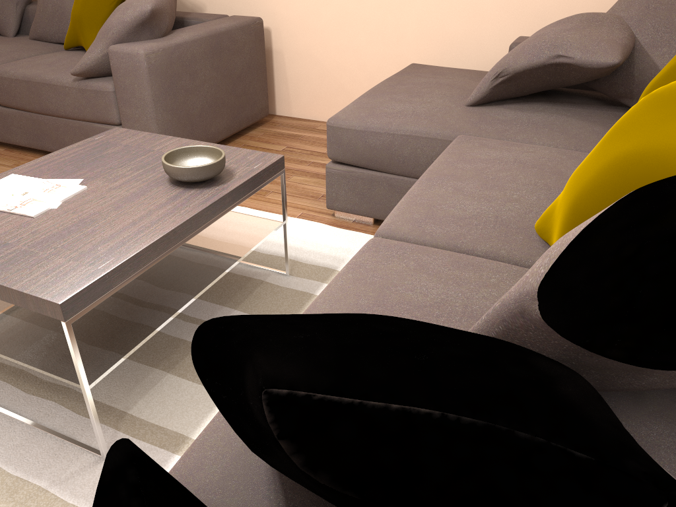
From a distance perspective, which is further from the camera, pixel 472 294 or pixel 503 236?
pixel 503 236

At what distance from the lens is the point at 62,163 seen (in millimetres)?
2222

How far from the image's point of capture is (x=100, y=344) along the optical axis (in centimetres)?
174

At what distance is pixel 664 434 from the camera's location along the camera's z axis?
105 centimetres

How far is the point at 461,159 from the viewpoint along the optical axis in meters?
2.23

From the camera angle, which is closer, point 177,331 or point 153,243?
point 153,243

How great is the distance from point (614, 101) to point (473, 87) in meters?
0.69

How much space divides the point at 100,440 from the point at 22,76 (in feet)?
9.11

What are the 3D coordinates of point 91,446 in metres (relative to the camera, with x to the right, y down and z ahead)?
(-0.73, 0.57, 1.74)

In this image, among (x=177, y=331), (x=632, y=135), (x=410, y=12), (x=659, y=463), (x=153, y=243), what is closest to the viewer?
(x=659, y=463)

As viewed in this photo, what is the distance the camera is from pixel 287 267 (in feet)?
8.32

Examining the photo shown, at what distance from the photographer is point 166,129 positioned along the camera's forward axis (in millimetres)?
3392

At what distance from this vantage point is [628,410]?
43.0 inches

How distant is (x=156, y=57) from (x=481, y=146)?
189 centimetres

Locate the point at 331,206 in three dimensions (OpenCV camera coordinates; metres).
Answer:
(-0.04, -0.24, 3.01)

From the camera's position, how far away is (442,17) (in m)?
3.76

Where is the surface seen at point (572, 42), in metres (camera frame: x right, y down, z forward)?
(0.98, -0.88, 2.44)

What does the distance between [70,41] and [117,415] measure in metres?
3.09

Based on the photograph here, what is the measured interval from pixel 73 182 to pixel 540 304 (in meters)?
1.66

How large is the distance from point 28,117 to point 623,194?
11.9 ft

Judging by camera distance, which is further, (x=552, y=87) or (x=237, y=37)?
(x=237, y=37)

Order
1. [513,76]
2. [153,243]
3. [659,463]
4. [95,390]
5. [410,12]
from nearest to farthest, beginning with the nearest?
[659,463], [153,243], [95,390], [513,76], [410,12]

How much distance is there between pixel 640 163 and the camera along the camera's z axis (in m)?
1.21
